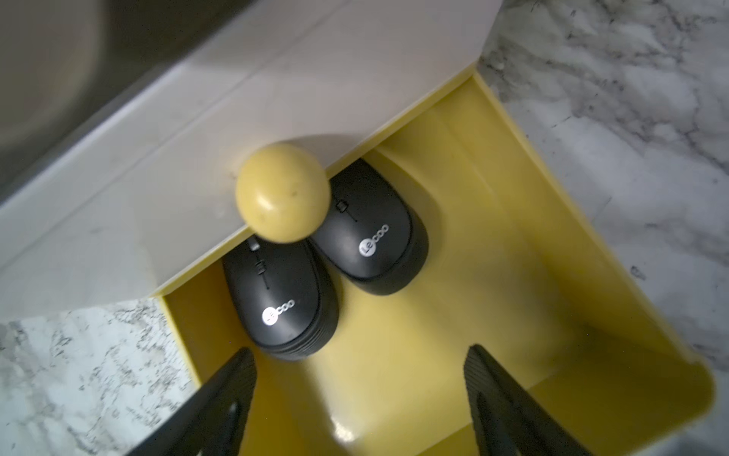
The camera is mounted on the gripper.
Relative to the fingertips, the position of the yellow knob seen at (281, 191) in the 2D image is higher.
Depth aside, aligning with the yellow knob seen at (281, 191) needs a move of 2.0 cm left and 6.4 cm up.
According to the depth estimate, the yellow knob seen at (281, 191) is 6.9 cm from the camera.
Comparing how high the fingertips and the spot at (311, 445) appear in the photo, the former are higher.
